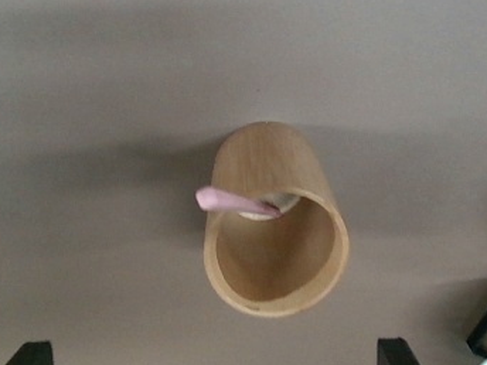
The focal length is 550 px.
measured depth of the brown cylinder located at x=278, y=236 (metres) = 0.387
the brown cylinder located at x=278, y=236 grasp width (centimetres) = 8.0
